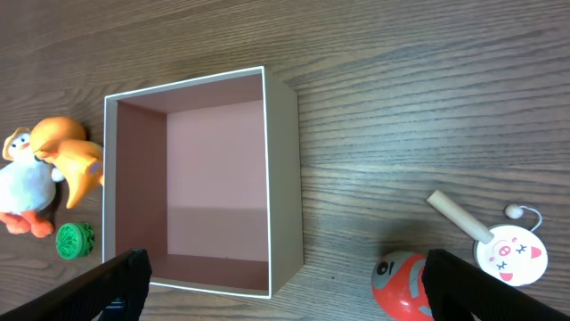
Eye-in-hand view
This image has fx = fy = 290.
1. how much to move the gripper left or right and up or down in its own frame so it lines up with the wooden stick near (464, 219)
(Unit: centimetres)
Go 15.6 cm right and 7.9 cm down.
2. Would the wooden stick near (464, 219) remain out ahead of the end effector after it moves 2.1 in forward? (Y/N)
Y
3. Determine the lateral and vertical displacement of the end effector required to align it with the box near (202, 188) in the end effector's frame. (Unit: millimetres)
Move 102 mm left and 114 mm down.
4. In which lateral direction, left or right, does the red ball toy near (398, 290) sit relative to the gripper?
Confirmed: right.
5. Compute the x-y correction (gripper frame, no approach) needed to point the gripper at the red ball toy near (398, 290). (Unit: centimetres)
You'd move 9.0 cm right and 11.5 cm down.
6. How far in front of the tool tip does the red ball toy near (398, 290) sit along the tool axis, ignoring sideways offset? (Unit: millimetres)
91 mm more.
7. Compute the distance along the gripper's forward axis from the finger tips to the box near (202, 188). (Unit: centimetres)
About 24.4 cm.
